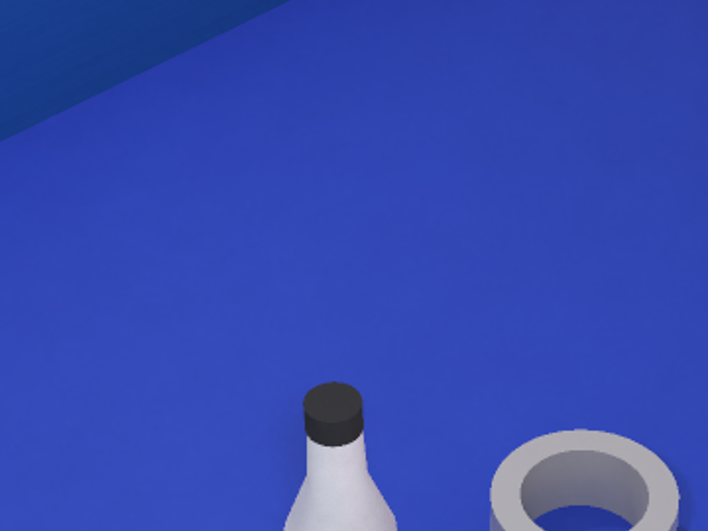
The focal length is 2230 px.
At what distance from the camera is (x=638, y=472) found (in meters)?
1.329

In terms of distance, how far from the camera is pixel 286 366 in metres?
1.484

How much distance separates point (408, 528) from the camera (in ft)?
4.481

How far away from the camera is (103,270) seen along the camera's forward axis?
1569mm
